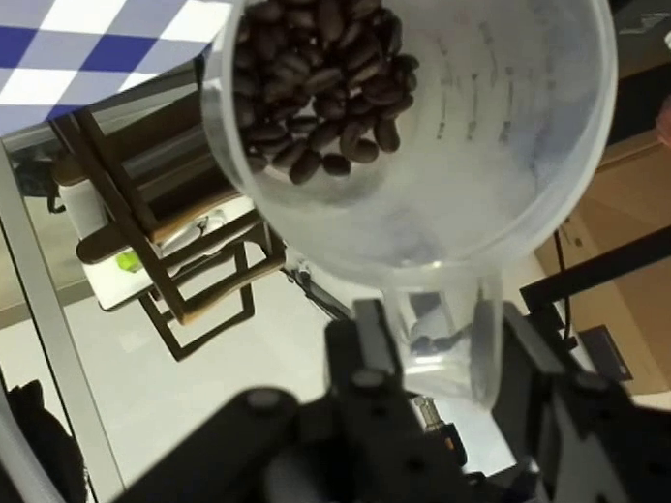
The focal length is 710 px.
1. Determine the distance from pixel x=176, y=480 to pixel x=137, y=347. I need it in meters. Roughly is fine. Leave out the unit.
2.63
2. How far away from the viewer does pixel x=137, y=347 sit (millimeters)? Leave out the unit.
2611
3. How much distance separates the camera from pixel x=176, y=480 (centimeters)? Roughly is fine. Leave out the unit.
10
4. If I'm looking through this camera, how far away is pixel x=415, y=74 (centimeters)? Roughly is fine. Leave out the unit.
21
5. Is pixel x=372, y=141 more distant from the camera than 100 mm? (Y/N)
Y
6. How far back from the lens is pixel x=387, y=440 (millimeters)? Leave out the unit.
107
